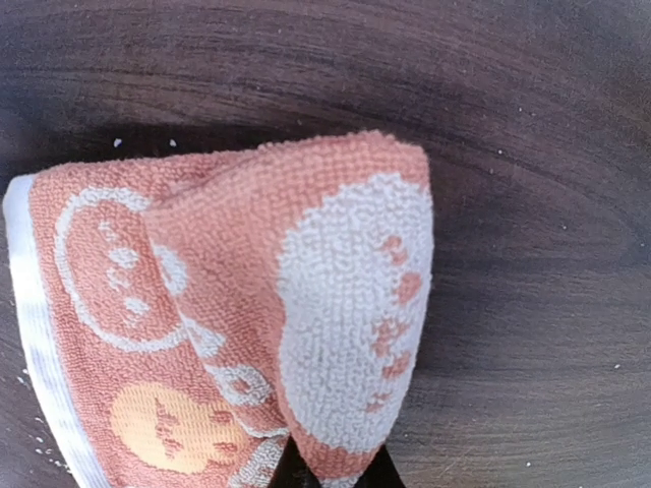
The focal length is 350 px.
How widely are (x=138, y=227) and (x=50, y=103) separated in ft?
0.258

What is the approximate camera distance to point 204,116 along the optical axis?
95mm

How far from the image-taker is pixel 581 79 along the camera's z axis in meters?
0.091

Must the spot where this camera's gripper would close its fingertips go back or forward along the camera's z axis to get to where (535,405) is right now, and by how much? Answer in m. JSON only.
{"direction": "forward", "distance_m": 0.020}

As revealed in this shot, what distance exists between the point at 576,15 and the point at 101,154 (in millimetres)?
179

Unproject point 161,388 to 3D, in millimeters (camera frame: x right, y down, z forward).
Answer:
(-51, 45, 90)

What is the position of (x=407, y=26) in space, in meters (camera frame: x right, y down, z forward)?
(0.024, -0.066, 0.090)

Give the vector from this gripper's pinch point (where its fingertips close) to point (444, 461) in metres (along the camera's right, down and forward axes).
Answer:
(0.045, 0.035, 0.024)

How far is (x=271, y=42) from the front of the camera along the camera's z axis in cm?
9.1

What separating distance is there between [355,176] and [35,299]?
0.343ft

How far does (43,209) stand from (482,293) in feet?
0.448

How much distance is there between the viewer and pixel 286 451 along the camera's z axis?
0.069 meters

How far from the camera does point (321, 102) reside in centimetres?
9.5

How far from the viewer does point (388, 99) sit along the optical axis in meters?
0.094

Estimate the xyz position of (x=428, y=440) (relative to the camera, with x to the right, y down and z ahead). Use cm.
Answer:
(3.8, 7.6, 11.4)

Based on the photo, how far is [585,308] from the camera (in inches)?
4.15

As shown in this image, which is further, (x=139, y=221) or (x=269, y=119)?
(x=269, y=119)

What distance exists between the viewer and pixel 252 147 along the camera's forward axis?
0.316ft

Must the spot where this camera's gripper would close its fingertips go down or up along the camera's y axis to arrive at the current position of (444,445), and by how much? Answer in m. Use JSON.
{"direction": "down", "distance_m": 0.026}

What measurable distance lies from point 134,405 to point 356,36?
0.135 m

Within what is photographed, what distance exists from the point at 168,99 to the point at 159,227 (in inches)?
1.97

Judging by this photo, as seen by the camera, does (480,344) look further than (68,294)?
Yes

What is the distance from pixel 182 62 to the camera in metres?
0.092

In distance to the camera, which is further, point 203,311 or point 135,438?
point 135,438

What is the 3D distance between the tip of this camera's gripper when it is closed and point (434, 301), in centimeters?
4.9
